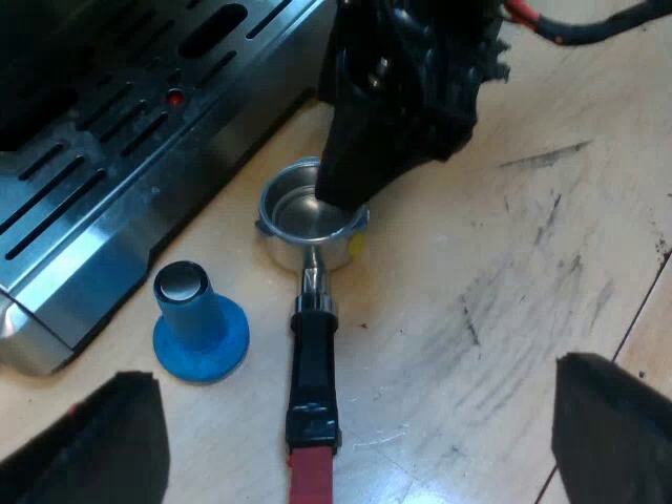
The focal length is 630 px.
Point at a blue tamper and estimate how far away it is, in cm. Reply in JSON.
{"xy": [200, 320], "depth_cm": 30.4}
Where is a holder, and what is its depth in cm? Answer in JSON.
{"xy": [311, 299], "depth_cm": 34.0}
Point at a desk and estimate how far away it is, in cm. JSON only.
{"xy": [505, 272], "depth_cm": 37.9}
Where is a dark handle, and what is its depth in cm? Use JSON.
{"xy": [313, 357], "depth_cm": 32.3}
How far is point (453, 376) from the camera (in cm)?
34.7
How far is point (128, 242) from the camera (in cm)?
33.5
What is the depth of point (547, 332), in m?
0.36
